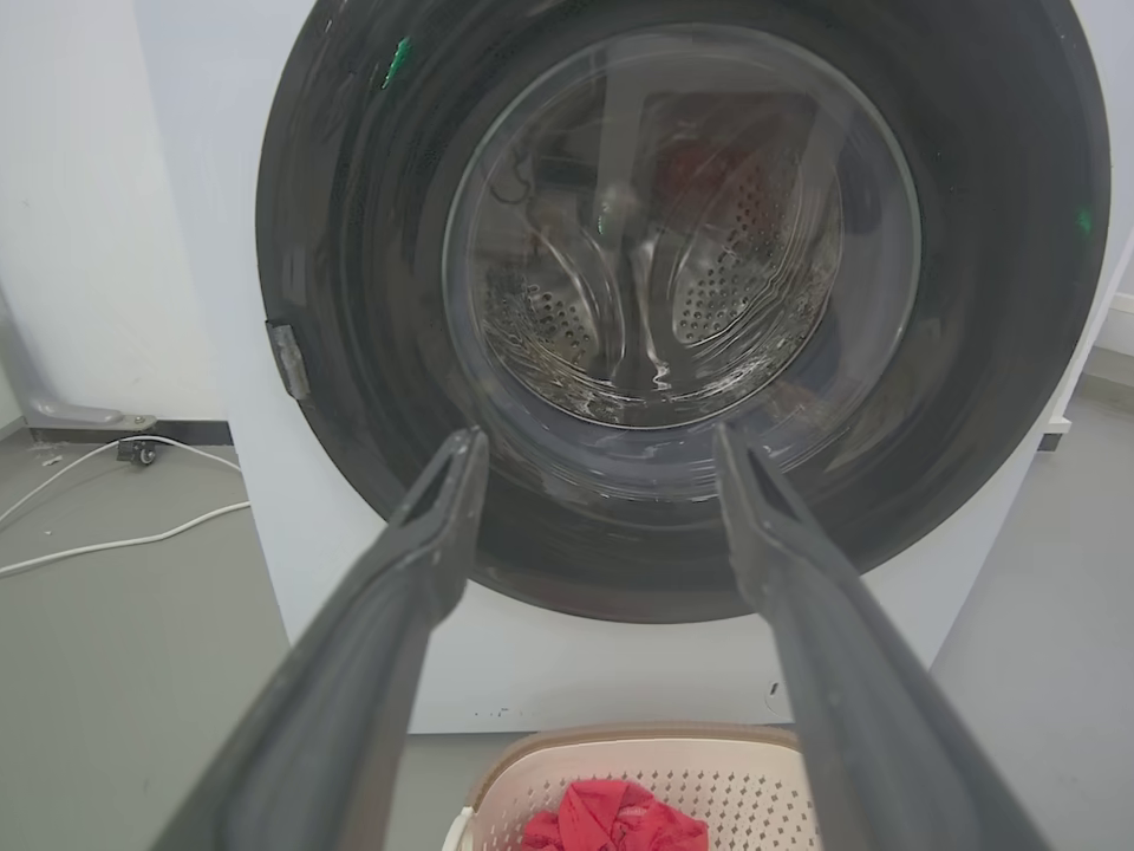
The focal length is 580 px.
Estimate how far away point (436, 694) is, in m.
0.538
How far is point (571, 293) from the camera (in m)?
0.421
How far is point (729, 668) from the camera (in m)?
0.551
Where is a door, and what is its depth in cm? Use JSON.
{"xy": [357, 296], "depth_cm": 34.4}
